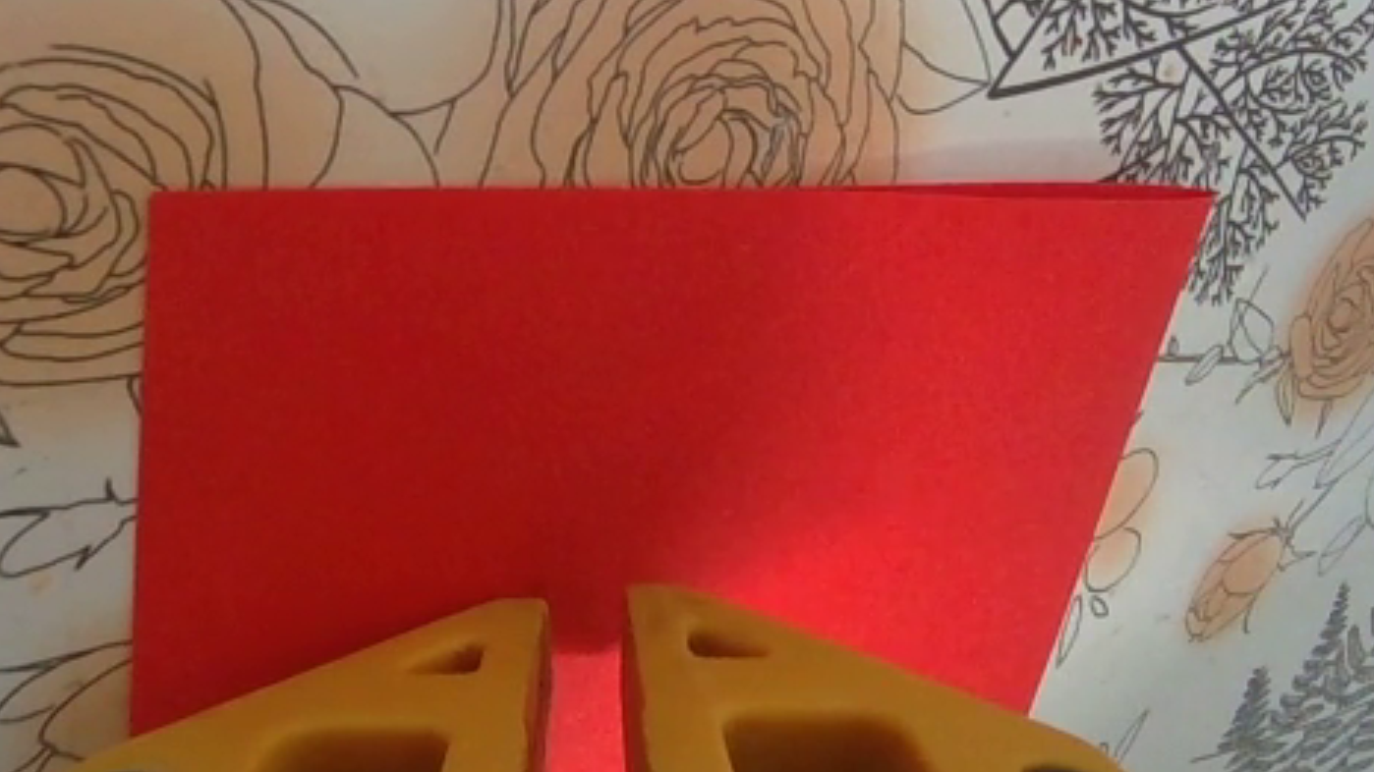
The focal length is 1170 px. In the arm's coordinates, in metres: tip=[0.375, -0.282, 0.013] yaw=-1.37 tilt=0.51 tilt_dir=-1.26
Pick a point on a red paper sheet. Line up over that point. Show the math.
Red paper sheet: pixel (827, 408)
Going straight down, the gripper lands at: (581, 641)
Offset right in the image: about 0.023 m
Offset up in the image: about 0.016 m
Image right, in the arm's axes = (cos(yaw), sin(yaw)) = (cos(-1.37), sin(-1.37)) = (0.199, -0.980)
Image up, in the arm's axes = (-sin(yaw), cos(yaw)) = (0.980, 0.199)
Move = offset right * image right + offset up * image up = 0.023 * (0.199, -0.980) + 0.016 * (0.980, 0.199) = (0.020, -0.019) m
New position = tip + move = (0.375, -0.282) + (0.020, -0.019) = (0.395, -0.301) m
Length of the move = sqrt(0.020^2 + (-0.019)^2) = 0.028 m
Lined up before the move (within 0.02 m)? 0.028 >= 0.02, so no
